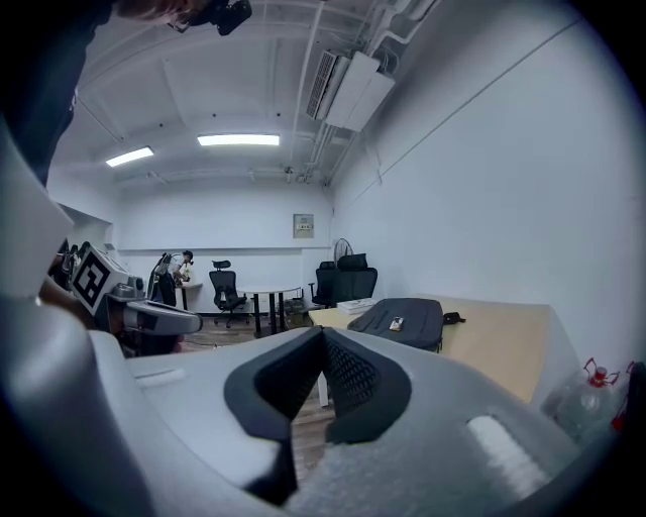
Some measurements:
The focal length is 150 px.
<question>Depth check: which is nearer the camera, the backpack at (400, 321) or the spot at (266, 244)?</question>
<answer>backpack at (400, 321)</answer>
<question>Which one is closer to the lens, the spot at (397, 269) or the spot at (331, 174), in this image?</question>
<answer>spot at (397, 269)</answer>
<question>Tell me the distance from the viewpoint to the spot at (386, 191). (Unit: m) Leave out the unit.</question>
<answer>1.60</answer>
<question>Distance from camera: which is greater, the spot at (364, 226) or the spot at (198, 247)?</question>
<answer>spot at (198, 247)</answer>
